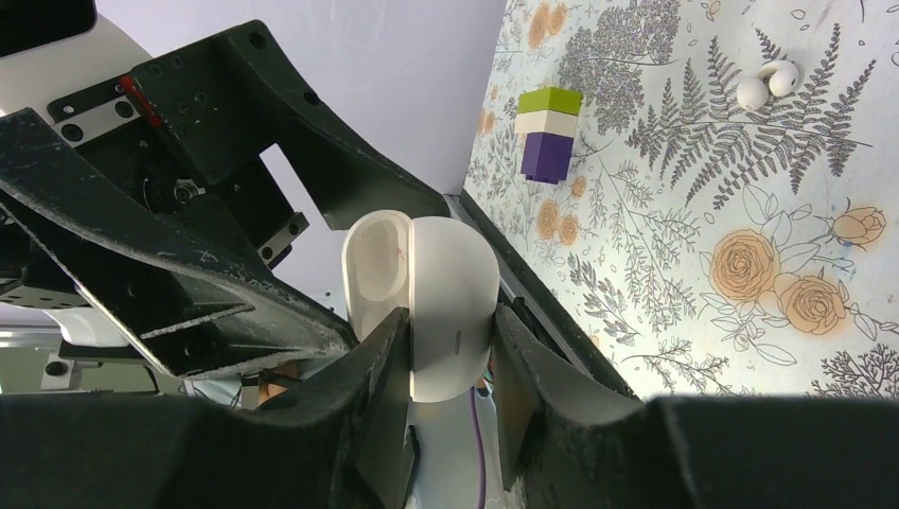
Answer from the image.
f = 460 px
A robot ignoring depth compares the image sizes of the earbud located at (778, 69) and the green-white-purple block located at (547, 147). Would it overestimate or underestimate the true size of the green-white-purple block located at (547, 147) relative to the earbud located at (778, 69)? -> Underestimate.
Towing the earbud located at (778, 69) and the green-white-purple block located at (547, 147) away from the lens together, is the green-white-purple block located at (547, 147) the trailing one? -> No.
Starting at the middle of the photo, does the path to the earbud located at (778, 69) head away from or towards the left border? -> Away from.
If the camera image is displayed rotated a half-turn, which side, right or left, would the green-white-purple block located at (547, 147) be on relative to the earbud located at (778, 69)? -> Right.
